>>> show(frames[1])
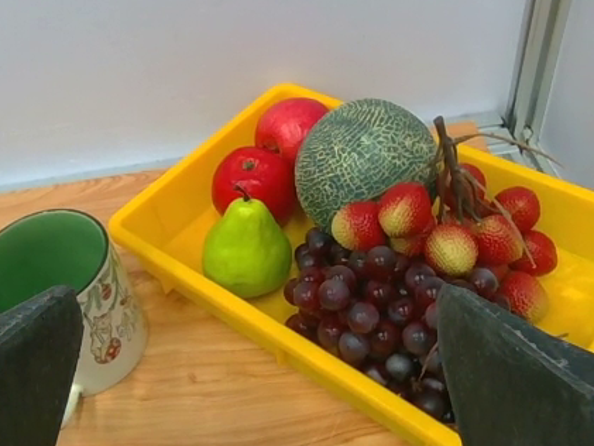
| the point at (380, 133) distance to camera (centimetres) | 46.3 |
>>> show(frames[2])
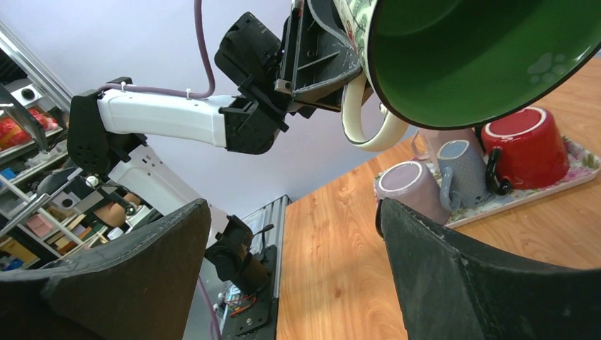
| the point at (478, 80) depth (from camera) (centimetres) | 16.4 |
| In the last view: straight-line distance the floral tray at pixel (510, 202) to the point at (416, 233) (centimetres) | 38.6 |
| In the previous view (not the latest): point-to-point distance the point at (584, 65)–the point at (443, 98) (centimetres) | 15.4 |
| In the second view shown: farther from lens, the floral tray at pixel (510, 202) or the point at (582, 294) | floral tray at pixel (510, 202) |
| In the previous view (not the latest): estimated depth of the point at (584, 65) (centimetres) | 55.2 |
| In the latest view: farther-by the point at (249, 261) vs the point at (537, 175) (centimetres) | 16.3 |
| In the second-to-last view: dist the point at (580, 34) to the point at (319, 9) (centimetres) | 23.5 |
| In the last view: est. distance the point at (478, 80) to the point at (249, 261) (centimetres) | 49.2 |
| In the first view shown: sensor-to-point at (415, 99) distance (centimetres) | 67.0 |
